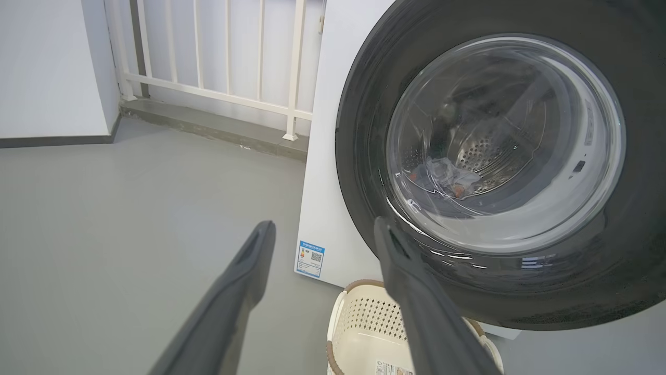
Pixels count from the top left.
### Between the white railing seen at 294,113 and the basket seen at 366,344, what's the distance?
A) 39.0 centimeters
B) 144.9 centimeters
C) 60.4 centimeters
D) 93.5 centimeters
D) 93.5 centimeters

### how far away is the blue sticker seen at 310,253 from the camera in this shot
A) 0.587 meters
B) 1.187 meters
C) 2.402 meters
A) 0.587 meters

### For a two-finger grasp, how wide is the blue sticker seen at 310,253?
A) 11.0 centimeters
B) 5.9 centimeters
B) 5.9 centimeters

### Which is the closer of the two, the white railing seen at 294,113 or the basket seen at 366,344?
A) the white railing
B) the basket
B) the basket

